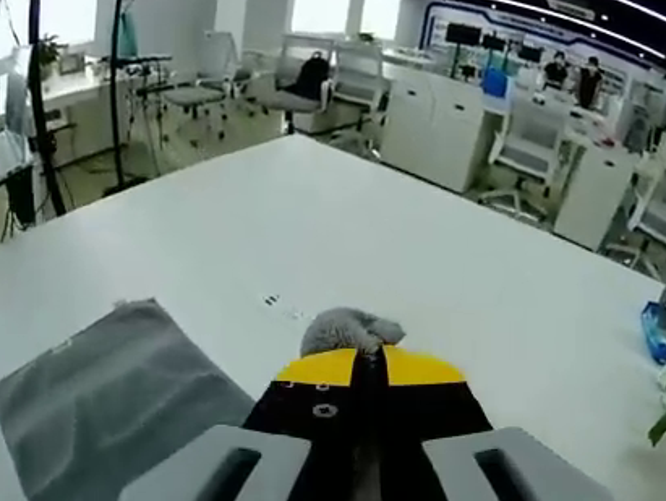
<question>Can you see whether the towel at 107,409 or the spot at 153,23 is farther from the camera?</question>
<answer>It would be the spot at 153,23.</answer>
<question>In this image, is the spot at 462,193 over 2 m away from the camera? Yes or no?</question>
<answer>yes</answer>
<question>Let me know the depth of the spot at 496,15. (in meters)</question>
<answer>It's about 4.611 m away.</answer>
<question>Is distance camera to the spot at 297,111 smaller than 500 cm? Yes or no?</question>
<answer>yes</answer>
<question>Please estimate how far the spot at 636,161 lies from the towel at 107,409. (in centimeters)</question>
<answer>~293.9 cm</answer>
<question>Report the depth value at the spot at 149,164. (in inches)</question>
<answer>Its depth is about 93.3 in.</answer>
